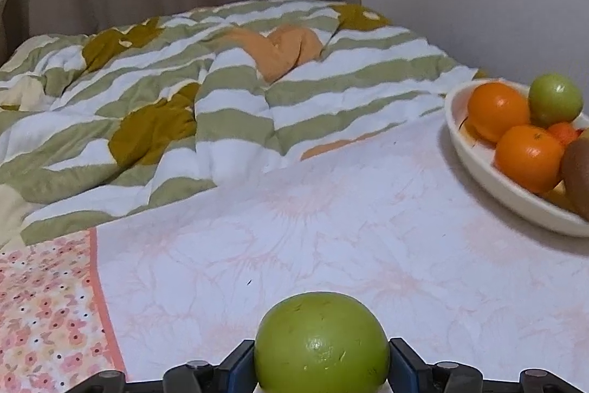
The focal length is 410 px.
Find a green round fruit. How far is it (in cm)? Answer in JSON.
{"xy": [322, 362], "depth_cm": 12.8}
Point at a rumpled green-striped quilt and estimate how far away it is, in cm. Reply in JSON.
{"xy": [135, 96], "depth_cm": 66.3}
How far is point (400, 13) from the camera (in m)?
1.11
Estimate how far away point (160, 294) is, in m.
0.22
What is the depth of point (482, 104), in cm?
30.8
